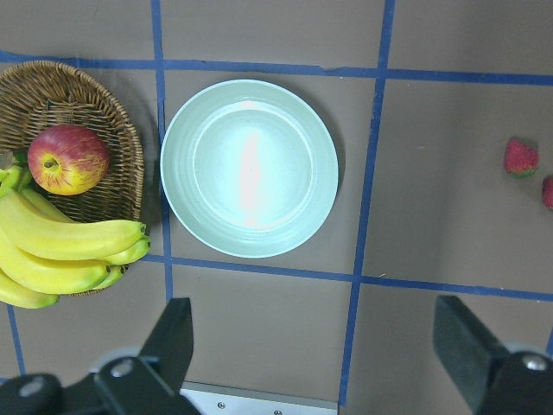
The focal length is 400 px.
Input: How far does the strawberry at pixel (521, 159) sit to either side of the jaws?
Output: right 21.9 cm
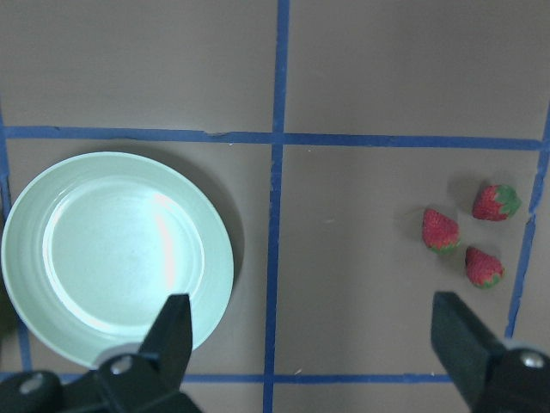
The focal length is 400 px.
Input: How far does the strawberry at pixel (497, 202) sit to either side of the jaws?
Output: right 16.5 cm
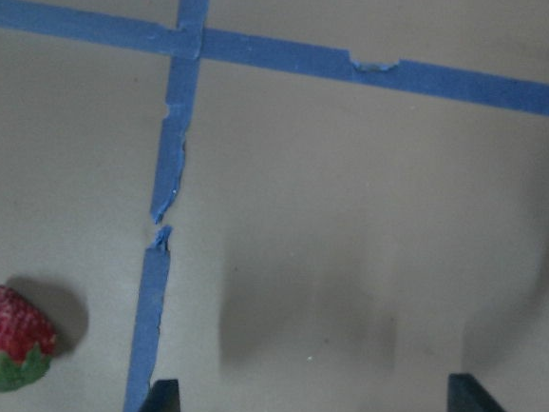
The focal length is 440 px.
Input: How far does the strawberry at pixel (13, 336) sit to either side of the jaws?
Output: left 10.1 cm
